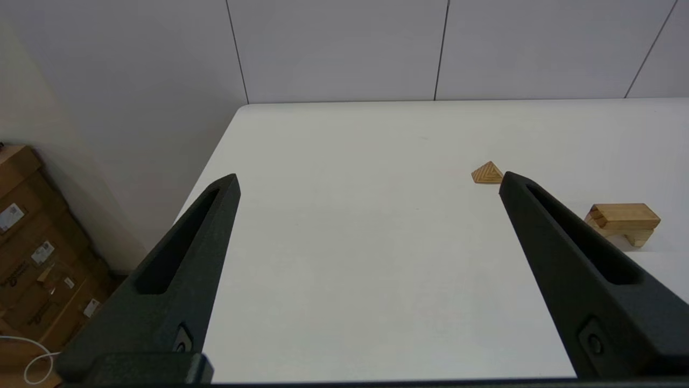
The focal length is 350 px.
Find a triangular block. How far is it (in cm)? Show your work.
Position in the image: (486, 173)
Endpoints: (477, 183), (499, 169)
Size in the image = sqrt((499 - 477)^2 + (183 - 169)^2) = 26 px
Actual size: about 3.8 cm
Depth = focal length * actual size / size in the image = 350 * 3.8 / 26 = 51.2 cm
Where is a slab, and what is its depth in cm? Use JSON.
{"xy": [625, 215], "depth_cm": 39.3}
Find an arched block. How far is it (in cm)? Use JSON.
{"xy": [638, 238], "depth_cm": 40.2}
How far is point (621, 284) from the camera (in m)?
0.076
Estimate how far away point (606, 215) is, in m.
0.398
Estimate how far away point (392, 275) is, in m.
0.392
